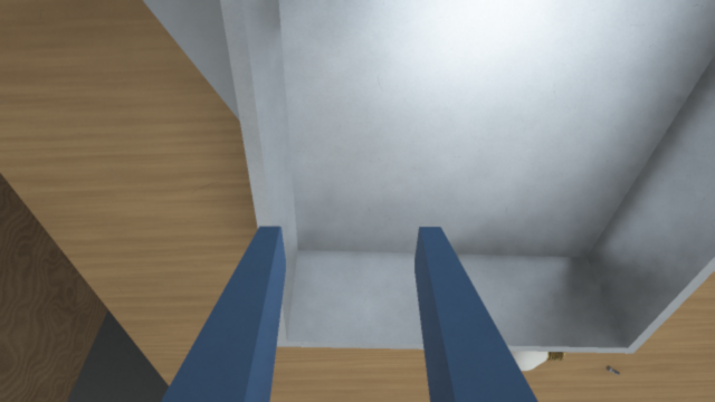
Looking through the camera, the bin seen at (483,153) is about 0.23 m away.
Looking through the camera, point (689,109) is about 0.21 m away.
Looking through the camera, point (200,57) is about 0.20 m away.
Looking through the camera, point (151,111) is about 0.22 m away.
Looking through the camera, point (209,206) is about 0.26 m away.
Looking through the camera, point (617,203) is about 0.26 m away.
